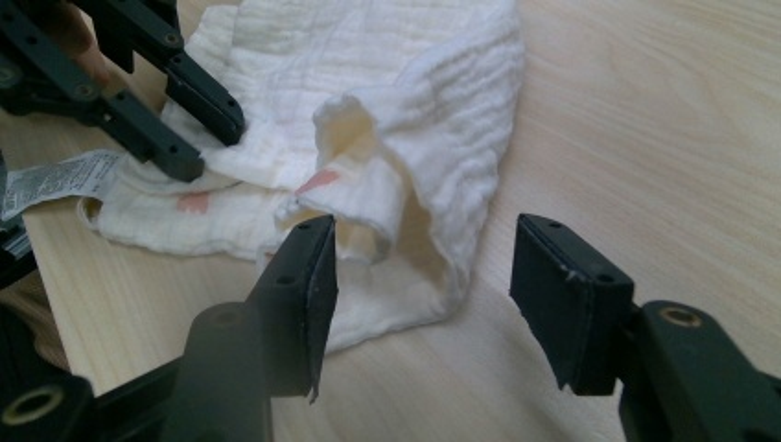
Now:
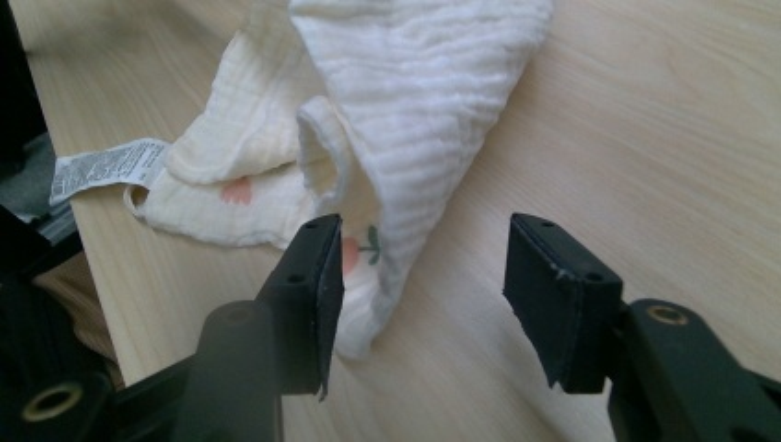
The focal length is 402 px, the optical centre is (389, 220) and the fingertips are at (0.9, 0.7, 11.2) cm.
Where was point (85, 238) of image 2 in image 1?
[37, 251]
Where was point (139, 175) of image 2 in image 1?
[92, 187]
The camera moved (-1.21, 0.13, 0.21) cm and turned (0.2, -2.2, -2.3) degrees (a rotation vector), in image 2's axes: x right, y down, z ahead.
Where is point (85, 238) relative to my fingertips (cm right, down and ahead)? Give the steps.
In image 1: (37, 251)
Lens distortion: small
Without the rotation = (37, 251) rotated by (-0.2, 2.2, 2.3) degrees = (62, 238)
Parallax in x = 62 - 85 = -23 px
Pixels from centre = 62 - 389 = -327 px
Depth = (focal length * move right - pixels from centre * move ahead) / parallax = (402 * (-1.21) - (-327) * 0.21) / (-23) = (-486.42 - (-68.67)) / (-23) = -417.75 / (-23) = 18.2 cm
Right of the camera: about -14.0 cm
Down from the camera: about 0.8 cm
Offset = (right, down, depth) - fingertips = (-14.0, 0.8, 18.2) - (0.9, 0.7, 11.2) = (-14.9, 0.1, 7.0) cm
Between the fingers? no
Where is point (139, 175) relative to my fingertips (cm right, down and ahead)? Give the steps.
In image 1: (92, 187)
Lens distortion: small
Without the rotation = (92, 187) rotated by (-0.2, 2.2, 2.3) degrees = (117, 178)
Parallax in x = 117 - 139 = -22 px
Pixels from centre = 117 - 389 = -272 px
Depth = (focal length * move right - pixels from centre * move ahead) / parallax = (402 * (-1.21) - (-272) * 0.21) / (-22) = (-486.42 - (-57.12)) / (-22) = -429.3 / (-22) = 19.5 cm
Right of the camera: about -12.3 cm
Down from the camera: about -2.2 cm
Offset = (right, down, depth) - fingertips = (-12.3, -2.2, 19.5) - (0.9, 0.7, 11.2) = (-13.2, -2.9, 8.3) cm
Between the fingers? no
